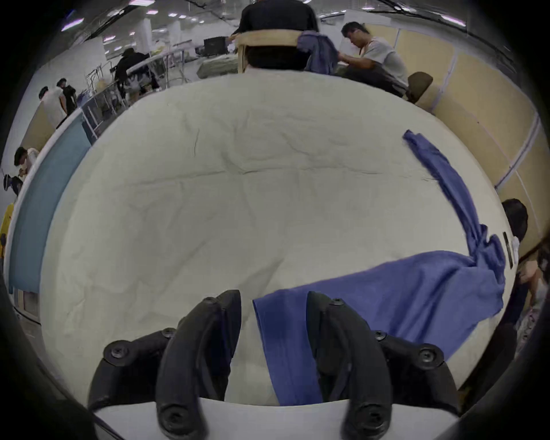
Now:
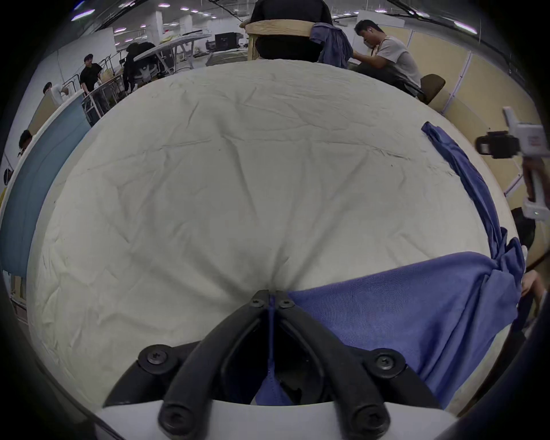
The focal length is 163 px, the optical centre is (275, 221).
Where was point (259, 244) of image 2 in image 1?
[265, 258]
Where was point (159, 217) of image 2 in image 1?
[184, 240]
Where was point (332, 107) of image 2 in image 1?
[320, 129]
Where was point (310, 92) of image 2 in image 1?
[299, 112]
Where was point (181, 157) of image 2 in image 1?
[194, 188]
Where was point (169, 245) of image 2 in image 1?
[197, 262]
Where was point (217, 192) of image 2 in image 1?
[229, 220]
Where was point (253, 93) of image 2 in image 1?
[248, 118]
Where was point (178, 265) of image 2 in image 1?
[205, 277]
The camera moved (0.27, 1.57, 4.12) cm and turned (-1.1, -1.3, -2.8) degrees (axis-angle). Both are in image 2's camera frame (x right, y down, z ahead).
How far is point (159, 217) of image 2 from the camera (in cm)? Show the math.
Same point in image 1: (184, 240)
Lens distortion: too large to triangulate
Estimated depth: about 10.7 cm
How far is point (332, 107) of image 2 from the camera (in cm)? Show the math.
Same point in image 1: (320, 129)
Lens distortion: too large to triangulate
Estimated depth: about 20.3 cm
